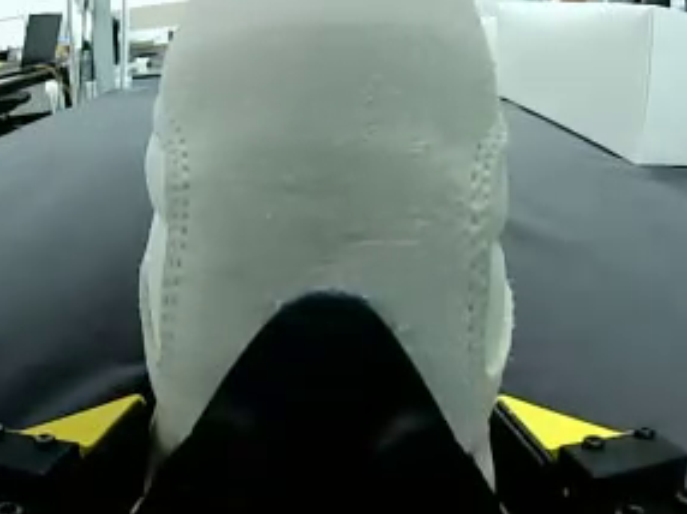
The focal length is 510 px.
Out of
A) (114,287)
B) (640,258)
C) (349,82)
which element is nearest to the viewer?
(349,82)

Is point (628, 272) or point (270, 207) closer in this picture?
point (270, 207)

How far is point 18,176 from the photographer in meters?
0.36

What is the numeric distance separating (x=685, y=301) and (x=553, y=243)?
0.08 m

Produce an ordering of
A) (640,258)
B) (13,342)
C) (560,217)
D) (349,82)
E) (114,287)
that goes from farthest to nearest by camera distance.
(560,217) > (640,258) > (114,287) > (13,342) > (349,82)

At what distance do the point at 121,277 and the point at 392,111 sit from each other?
18.0cm

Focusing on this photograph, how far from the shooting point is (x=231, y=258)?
76mm

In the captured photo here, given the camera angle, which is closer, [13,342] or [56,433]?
[56,433]

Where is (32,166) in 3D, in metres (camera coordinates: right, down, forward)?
(-0.279, -0.077, 0.386)

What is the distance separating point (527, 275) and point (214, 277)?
0.18 metres

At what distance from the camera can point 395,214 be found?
0.07m

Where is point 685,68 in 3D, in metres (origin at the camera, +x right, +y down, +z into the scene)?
(0.302, -0.157, 0.344)

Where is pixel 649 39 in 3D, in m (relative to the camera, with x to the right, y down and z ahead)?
(0.257, -0.175, 0.335)

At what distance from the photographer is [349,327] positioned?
0.07 m

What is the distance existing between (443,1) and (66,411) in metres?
0.15

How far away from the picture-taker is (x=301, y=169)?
72mm

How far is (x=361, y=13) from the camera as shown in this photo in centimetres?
7.0

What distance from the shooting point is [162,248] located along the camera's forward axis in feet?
0.27

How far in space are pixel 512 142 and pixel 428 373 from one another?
1.335 ft

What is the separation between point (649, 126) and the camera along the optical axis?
0.37 metres

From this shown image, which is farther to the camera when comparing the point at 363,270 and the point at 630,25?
the point at 630,25

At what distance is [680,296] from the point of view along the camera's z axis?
0.645 ft
